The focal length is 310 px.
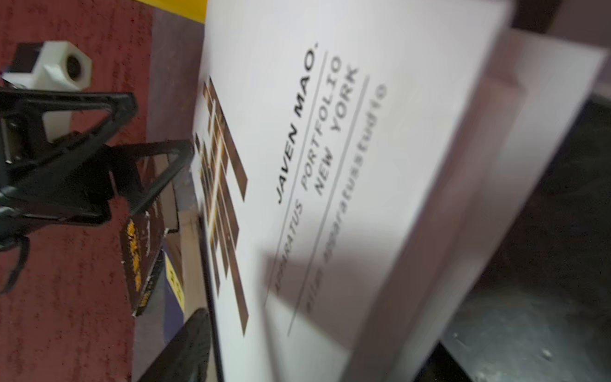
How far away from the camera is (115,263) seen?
0.593 m

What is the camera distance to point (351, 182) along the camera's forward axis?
0.063 metres

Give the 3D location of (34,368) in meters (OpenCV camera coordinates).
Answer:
(-0.427, 0.257, 0.514)

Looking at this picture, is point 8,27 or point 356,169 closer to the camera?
point 356,169

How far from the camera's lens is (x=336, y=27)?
0.220 feet

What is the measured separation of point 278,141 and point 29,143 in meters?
0.183

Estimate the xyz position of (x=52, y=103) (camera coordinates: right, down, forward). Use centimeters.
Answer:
(-15.8, -5.1, 18.6)

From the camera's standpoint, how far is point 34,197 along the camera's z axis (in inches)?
7.09

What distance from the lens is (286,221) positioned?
8.6 centimetres

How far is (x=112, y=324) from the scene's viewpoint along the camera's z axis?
0.585m

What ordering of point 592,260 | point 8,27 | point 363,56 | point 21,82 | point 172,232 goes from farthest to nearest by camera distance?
point 8,27 > point 172,232 > point 21,82 > point 592,260 > point 363,56

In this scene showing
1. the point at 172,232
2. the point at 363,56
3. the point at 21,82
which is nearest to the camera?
the point at 363,56

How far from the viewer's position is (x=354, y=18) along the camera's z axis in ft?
0.201

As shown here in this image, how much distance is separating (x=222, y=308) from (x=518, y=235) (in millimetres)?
118

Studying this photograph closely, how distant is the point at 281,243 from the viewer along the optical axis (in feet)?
0.295

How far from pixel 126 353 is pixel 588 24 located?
0.727m

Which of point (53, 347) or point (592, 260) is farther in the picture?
point (53, 347)

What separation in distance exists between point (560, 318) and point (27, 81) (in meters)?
0.347

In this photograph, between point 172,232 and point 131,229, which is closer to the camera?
point 172,232

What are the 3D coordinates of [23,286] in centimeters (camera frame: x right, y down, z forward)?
(-45.4, 14.0, 50.9)

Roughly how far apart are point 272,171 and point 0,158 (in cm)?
18.0

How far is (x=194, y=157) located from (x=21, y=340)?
47.2 cm

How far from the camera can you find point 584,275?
10.2 cm
